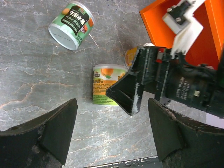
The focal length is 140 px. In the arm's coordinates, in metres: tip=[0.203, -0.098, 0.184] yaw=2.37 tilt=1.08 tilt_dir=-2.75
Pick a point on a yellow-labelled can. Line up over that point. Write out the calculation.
Yellow-labelled can: at (130, 56)
Where the gripper would land: (63, 97)
Gap right in the picture ≈ 0.168 m
Gap up in the picture ≈ 0.109 m
Picture right, in the arm's axes = (cos(yaw), sin(yaw)) = (cos(2.37), sin(2.37)) = (-0.717, 0.697)
Picture up, in the arm's axes = (-sin(yaw), cos(yaw)) = (-0.697, -0.717)
Move = gap right × picture right + gap up × picture up = 0.168 × (-0.717, 0.697) + 0.109 × (-0.697, -0.717) = (-0.196, 0.039) m
Target = tip + move = (0.203, -0.098) + (-0.196, 0.039) = (0.007, -0.059) m
Distance to move = √((-0.196)² + 0.039²) = 0.200 m
Lined up to begin with (within 0.02 m)? 0.200 ≥ 0.02, so no
